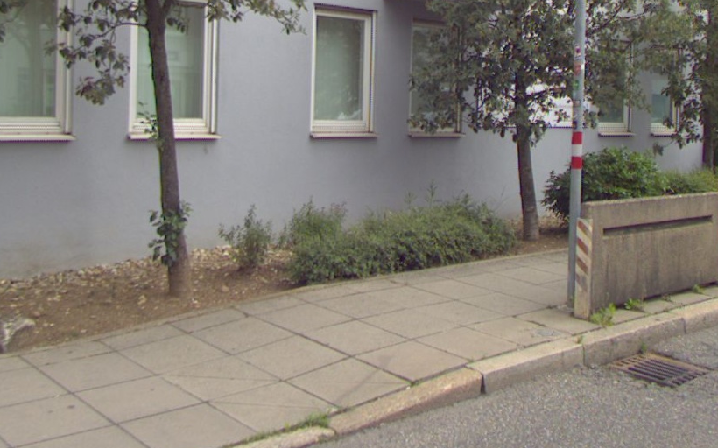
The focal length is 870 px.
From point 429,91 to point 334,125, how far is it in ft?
3.76

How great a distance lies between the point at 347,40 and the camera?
993 cm

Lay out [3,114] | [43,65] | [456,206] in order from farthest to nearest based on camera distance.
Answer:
[456,206]
[43,65]
[3,114]

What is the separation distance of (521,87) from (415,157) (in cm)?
148

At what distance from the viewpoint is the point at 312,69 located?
29.8ft

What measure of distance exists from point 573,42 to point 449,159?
1991 mm

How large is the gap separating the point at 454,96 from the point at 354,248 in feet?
13.6

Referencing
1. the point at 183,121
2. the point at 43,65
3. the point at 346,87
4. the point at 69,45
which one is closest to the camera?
the point at 69,45

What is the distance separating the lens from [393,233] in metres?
7.55

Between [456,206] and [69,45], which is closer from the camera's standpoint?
[69,45]

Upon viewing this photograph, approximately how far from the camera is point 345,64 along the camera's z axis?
9993mm

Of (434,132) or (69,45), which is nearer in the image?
(69,45)

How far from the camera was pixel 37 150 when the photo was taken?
7.22 meters

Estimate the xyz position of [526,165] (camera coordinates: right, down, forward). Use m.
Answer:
(2.25, -0.76, 11.78)

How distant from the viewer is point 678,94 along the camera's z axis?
12766mm

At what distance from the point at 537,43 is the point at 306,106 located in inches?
96.9

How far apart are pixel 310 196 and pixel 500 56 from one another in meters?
2.48

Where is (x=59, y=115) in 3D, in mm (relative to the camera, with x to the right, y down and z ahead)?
(-2601, -903, 7390)

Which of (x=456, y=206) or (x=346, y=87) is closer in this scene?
(x=456, y=206)

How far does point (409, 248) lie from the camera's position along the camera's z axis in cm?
753

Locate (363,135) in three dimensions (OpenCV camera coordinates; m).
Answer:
(0.05, -0.97, 9.72)

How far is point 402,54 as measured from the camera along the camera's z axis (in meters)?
10.00

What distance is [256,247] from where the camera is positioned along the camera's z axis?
754 cm
